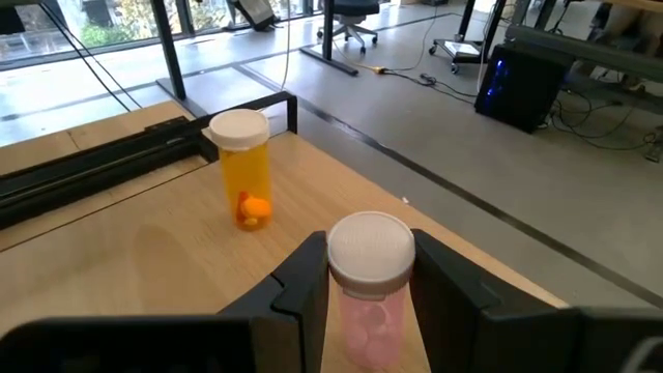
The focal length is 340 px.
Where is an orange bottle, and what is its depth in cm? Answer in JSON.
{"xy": [241, 170], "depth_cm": 16.1}
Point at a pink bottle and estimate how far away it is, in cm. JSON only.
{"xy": [370, 285], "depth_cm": 8.6}
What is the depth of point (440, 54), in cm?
348.7
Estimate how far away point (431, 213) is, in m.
1.661
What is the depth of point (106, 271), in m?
0.156
